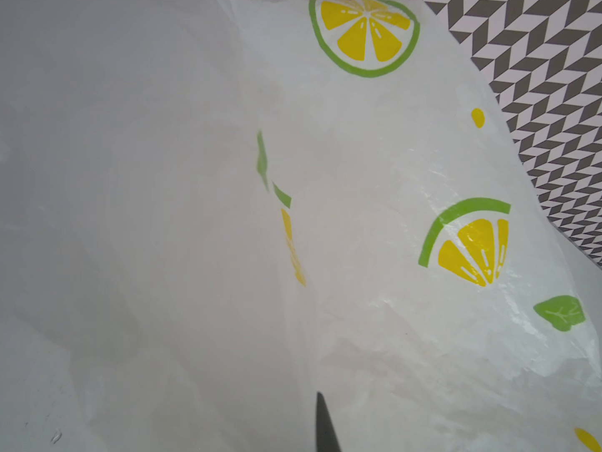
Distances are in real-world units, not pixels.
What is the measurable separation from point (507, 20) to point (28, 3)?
0.468 m

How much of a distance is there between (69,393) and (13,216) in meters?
0.104

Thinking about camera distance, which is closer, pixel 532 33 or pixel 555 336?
pixel 555 336

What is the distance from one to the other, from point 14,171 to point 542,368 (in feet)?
1.101

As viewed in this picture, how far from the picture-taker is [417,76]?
17.5cm

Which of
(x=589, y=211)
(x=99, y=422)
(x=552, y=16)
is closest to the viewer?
(x=99, y=422)

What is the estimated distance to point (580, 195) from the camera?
54.0 cm

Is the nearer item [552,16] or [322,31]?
[322,31]

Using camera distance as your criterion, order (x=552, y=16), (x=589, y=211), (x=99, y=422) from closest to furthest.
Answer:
1. (x=99, y=422)
2. (x=552, y=16)
3. (x=589, y=211)

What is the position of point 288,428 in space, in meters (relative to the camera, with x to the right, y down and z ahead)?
(-0.010, 0.144, 0.205)

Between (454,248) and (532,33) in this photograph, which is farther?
(532,33)

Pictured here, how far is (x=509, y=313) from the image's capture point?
17.9cm

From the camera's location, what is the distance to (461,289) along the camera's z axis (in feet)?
0.609

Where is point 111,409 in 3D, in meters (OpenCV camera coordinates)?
(-0.116, 0.104, 0.161)

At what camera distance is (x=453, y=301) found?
18.8cm

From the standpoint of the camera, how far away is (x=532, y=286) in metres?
0.179

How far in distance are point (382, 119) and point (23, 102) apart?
234mm

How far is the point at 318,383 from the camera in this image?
20.9 centimetres

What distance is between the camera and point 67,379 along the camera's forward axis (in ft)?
0.507

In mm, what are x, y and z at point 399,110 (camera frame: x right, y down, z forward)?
(59, -64, 175)

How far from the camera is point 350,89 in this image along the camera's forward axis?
0.574 ft

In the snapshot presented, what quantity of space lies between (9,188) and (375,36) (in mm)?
236

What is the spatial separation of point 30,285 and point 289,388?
7.11 inches
